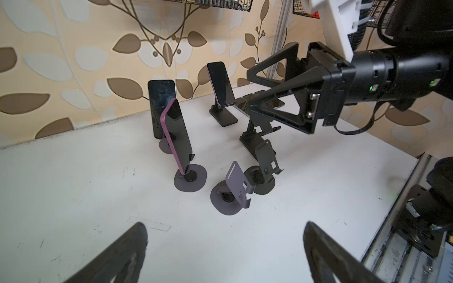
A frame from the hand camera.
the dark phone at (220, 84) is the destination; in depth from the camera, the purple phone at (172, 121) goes farther
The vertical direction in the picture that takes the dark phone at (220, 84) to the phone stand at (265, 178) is down.
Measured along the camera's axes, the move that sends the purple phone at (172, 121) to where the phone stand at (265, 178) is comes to 188 millimetres to the right, 114 millimetres down and 74 millimetres forward.
